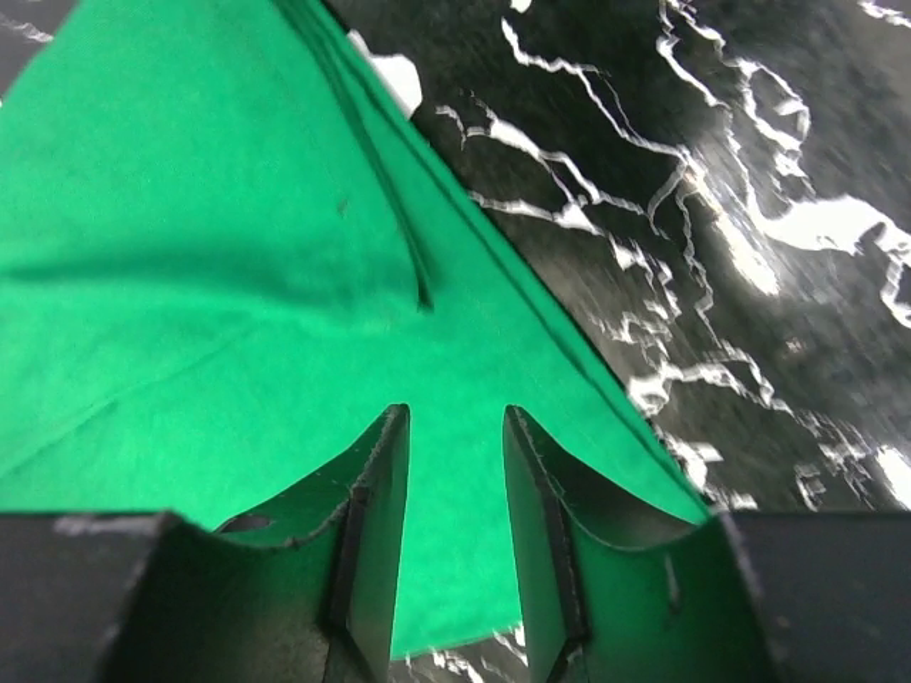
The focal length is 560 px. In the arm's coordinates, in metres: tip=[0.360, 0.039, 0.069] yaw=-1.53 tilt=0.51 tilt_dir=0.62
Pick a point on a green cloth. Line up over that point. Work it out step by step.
Green cloth: at (245, 262)
Where the gripper would land: (504, 333)
Gap right in the image ~ -0.100 m
Gap up in the image ~ 0.021 m
Image right, in the arm's axes = (cos(yaw), sin(yaw)) = (cos(-1.53), sin(-1.53)) = (0.041, -0.999)
Image up, in the arm's axes = (-sin(yaw), cos(yaw)) = (0.999, 0.041)
Move = gap right * image right + gap up * image up = -0.100 * (0.041, -0.999) + 0.021 * (0.999, 0.041) = (0.017, 0.101) m
Target = tip + move = (0.360, 0.039) + (0.017, 0.101) = (0.377, 0.140) m
Distance to move = sqrt(0.017**2 + 0.101**2) = 0.102 m
Already lined up (within 0.02 m)? 0.102 >= 0.02, so no
